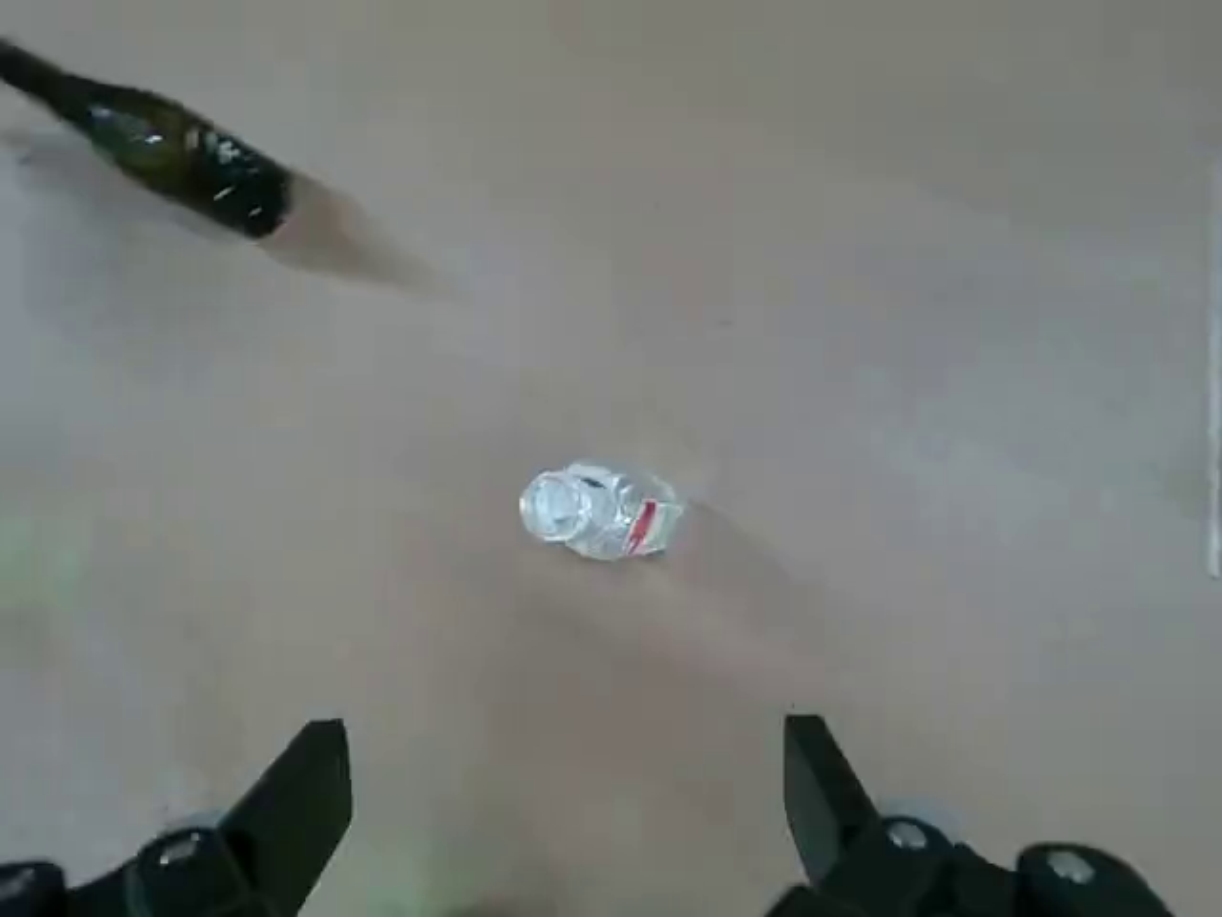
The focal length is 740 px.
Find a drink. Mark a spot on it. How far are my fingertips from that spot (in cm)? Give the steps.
Where the fingertips would meet: at (573, 721), depth: about 15.6 cm
Drink: at (167, 148), depth: about 66.1 cm
Forward = object depth - fingertip depth = 66.1 - 15.6 = 50.5 cm
Right of the fingertips: about -39.4 cm
Down from the fingertips: about -33.8 cm
Distance = sqrt(forward^2 + right^2 + down^2) = sqrt(50.5^2 + (-39.4)^2 + (-33.8)^2) = 72.4 cm
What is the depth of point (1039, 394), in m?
0.526
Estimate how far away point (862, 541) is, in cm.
55.7
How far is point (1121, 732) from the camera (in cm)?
48.9
